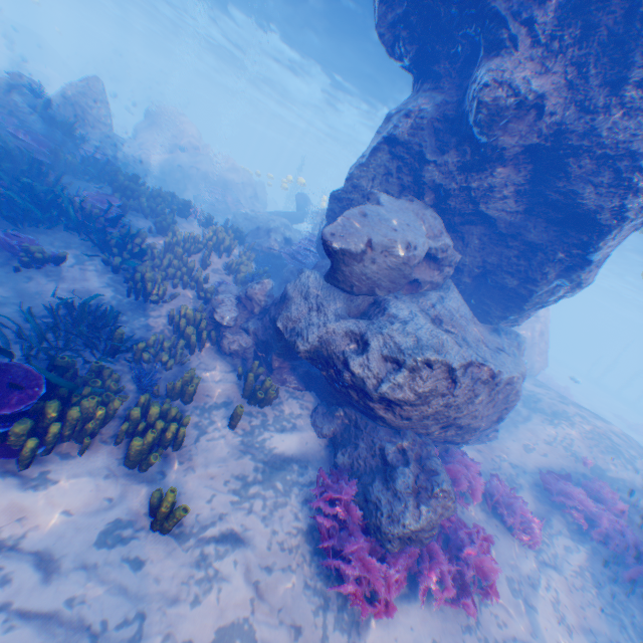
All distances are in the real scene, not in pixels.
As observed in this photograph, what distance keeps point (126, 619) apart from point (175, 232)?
30.9ft

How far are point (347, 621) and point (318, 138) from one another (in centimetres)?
5527

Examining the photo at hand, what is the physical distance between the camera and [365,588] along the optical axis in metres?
4.66

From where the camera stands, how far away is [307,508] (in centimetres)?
555

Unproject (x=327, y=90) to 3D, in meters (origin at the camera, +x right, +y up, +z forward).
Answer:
(0.47, 19.61, 27.34)

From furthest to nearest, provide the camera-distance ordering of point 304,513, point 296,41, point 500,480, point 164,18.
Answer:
point 164,18, point 296,41, point 500,480, point 304,513

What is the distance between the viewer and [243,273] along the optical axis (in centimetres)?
1035

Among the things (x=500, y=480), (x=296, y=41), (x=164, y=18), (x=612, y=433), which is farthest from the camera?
(x=164, y=18)

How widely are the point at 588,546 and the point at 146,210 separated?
52.3 ft

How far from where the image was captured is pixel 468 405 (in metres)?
6.32

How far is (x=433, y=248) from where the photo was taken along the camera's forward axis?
7426mm

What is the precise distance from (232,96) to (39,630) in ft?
213

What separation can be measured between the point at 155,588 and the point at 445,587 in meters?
4.67

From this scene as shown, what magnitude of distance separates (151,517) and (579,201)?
9.34 metres

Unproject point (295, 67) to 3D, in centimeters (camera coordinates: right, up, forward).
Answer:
(-206, 2040, 2586)

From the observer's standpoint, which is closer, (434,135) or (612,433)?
(434,135)

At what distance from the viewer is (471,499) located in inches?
307

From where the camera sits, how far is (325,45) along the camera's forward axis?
64.9 ft

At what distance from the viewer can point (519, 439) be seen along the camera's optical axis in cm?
1123

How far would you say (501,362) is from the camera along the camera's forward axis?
7270mm

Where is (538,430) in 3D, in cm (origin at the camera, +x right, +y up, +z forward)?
(778, -392, 1155)

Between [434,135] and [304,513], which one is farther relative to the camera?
[434,135]
